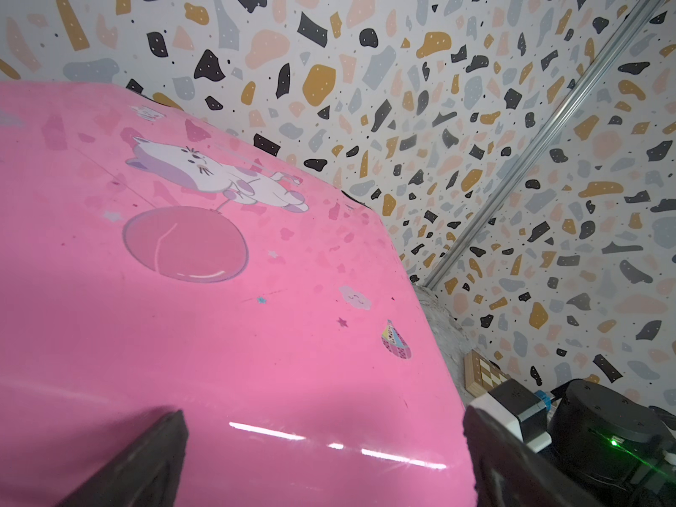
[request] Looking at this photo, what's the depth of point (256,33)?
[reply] 42.0 centimetres.
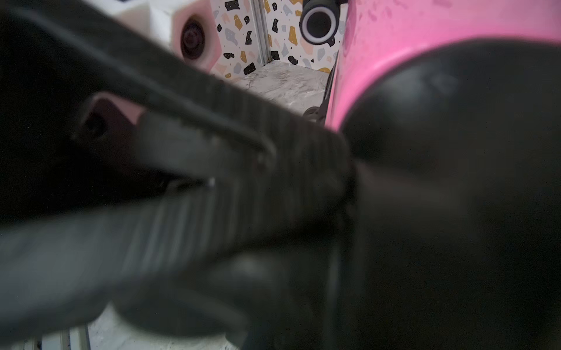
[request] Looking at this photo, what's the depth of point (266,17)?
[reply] 68.5 centimetres.
